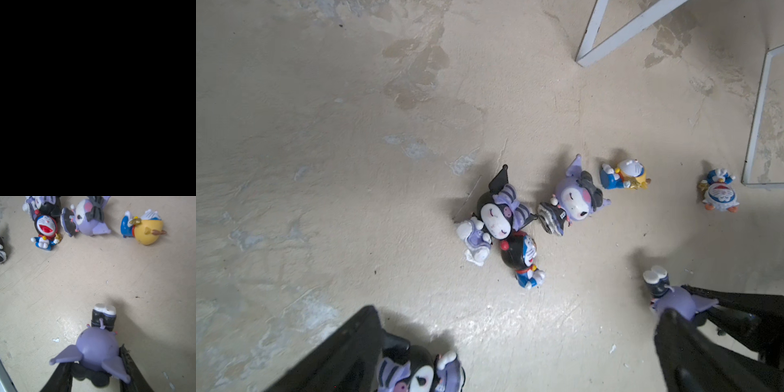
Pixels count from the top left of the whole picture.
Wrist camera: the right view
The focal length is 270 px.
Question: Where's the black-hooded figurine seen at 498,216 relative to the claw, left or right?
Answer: Left.

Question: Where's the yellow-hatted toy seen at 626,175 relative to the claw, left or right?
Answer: Right.

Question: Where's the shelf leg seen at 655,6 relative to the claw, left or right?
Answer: Right.

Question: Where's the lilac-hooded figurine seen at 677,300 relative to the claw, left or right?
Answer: Right.

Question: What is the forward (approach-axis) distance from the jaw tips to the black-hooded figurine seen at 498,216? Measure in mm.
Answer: 103mm.

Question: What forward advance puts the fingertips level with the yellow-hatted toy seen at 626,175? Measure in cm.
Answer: 16.9cm.

